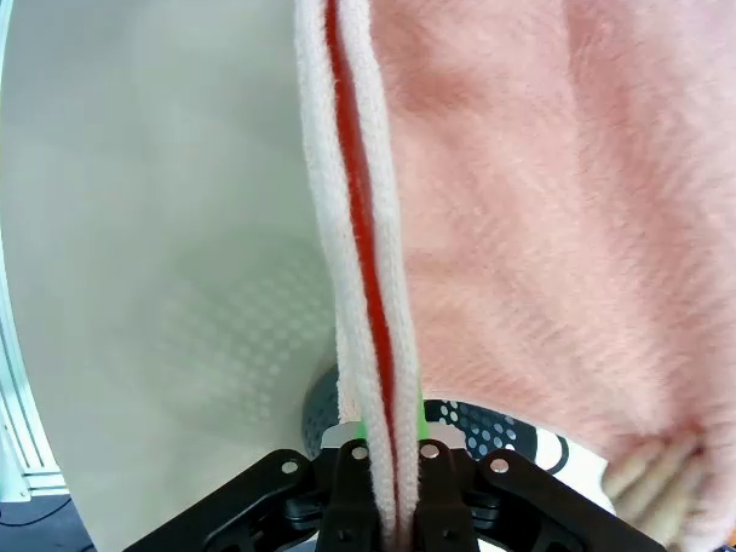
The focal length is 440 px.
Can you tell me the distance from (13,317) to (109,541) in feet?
1.134

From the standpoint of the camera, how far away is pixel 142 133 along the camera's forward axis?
0.414 m

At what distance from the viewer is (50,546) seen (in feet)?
3.976

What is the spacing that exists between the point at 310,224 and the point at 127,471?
39.8 centimetres

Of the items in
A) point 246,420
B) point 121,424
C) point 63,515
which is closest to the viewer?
point 121,424

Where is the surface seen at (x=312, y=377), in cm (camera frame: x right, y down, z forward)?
(-7.1, 13.0, 55.3)

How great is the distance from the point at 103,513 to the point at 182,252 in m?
0.383

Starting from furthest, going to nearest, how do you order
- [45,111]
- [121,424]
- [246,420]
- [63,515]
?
[63,515]
[246,420]
[121,424]
[45,111]

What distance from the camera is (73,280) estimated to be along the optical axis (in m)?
0.409

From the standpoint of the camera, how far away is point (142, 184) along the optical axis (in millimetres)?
425

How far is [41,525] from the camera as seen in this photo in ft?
3.913

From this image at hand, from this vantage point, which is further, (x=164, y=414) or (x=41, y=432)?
(x=41, y=432)

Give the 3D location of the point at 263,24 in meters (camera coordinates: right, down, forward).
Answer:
(-0.122, -0.291, 0.441)

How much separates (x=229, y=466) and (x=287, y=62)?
51.4cm

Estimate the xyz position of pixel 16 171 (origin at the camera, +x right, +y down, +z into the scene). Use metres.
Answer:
(-0.383, -0.117, 0.357)

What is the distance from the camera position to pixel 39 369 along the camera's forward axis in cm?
40.2

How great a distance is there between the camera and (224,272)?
48.3 centimetres

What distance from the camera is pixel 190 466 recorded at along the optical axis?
504mm

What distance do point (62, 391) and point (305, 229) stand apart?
35.9 cm

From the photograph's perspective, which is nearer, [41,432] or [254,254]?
[254,254]

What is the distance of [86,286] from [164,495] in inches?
11.66

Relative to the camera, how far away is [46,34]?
33.6cm

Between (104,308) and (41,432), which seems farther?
(41,432)
